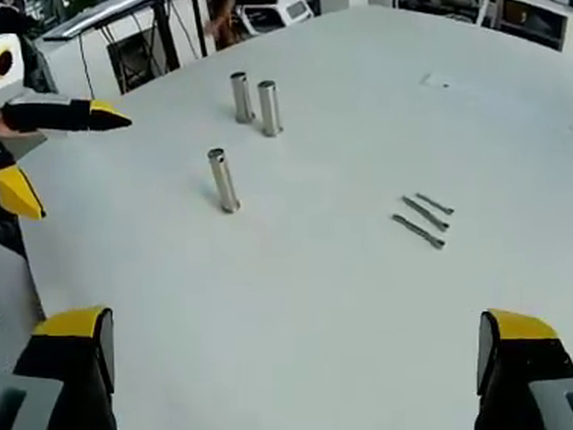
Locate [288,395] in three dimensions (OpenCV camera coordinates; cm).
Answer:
(0.1, 11.2, 17.7)

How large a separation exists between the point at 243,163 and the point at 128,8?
0.496 meters

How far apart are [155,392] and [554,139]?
0.523m

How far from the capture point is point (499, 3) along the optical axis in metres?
3.066

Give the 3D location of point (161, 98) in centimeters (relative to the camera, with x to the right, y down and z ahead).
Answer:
(-21.3, -19.5, 49.5)

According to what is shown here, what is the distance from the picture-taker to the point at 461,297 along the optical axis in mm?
208

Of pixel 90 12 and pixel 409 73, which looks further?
pixel 90 12

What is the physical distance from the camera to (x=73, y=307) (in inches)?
8.82

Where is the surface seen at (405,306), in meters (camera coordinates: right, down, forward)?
(0.083, 0.066, 0.211)

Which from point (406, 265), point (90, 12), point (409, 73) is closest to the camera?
point (406, 265)

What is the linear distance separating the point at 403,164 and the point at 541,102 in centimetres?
34.7

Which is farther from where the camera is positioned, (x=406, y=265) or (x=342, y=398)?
(x=406, y=265)

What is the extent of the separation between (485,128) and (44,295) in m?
0.530

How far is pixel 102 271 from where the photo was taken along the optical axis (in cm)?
25.2

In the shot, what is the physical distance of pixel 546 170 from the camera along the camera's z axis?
0.284 metres

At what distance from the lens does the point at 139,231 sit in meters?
0.282

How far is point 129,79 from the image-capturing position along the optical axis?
2308 millimetres

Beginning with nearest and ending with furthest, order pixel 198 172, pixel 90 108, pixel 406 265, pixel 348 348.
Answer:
pixel 348 348 < pixel 406 265 < pixel 90 108 < pixel 198 172

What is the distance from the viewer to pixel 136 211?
0.990 ft

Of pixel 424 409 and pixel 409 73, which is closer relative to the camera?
pixel 424 409

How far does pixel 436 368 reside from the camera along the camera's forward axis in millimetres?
175

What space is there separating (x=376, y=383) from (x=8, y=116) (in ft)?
1.198

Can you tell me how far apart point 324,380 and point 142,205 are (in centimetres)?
23.9
